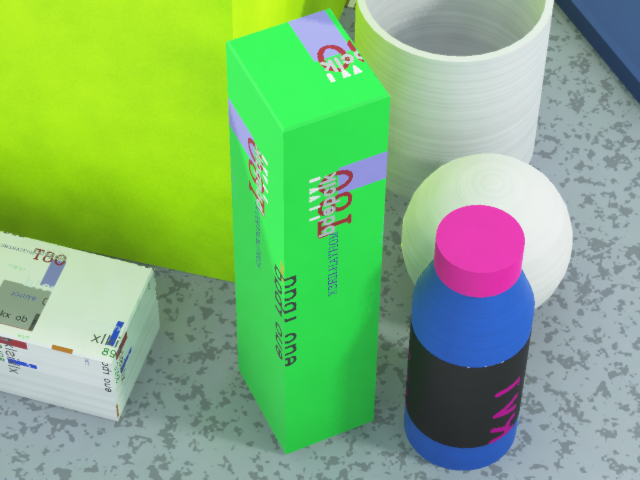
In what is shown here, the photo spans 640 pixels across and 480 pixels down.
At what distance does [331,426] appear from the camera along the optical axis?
74.0 centimetres

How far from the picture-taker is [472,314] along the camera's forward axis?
673mm

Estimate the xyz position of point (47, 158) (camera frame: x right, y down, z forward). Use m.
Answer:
(-0.105, -0.031, 0.764)

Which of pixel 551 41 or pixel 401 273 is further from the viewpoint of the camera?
pixel 551 41

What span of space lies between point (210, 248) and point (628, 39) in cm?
22.5

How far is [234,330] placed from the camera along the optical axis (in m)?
0.778

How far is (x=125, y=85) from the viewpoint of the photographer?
2.364 ft

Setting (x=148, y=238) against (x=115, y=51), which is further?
(x=148, y=238)

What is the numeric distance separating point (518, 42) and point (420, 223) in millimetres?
81

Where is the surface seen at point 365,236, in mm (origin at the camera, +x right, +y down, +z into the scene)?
(15, -1, 663)

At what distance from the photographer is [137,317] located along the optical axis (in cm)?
74.2

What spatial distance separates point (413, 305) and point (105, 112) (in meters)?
0.139

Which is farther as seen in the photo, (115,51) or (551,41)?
(551,41)

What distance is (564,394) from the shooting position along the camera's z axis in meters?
0.760

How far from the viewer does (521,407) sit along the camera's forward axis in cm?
75.6

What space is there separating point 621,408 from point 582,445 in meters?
0.024

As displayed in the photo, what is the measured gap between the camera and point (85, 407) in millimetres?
749
